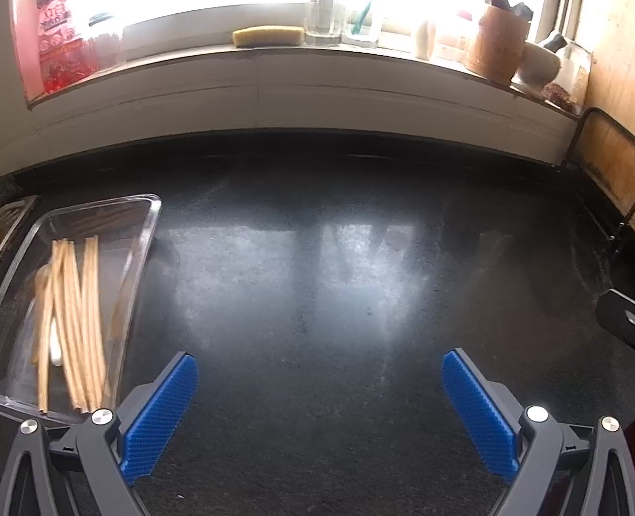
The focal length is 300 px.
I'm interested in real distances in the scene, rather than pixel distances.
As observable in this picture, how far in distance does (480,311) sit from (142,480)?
358 mm

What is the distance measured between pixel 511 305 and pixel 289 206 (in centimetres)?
30.2

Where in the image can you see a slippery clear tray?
[139,263]

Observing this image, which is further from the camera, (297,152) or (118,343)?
(297,152)

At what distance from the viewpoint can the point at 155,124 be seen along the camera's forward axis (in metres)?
0.417

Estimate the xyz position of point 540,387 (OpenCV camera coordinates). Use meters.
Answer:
(0.230, 0.132, 0.227)

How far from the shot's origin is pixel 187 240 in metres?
0.330

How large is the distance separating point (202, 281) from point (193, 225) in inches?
3.61

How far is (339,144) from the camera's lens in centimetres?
47.3

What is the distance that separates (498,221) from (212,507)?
495 mm

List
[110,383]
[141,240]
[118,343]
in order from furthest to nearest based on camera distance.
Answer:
[141,240], [118,343], [110,383]

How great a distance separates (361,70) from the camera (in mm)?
393

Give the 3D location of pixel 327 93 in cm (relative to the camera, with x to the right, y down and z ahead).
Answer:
(1.6, -25.5, 42.0)

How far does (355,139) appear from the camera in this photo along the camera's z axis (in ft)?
1.541

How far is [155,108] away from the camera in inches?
15.57

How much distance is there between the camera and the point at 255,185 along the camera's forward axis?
41.0 cm

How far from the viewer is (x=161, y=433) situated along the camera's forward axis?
0.077m

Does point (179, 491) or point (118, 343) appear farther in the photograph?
point (118, 343)
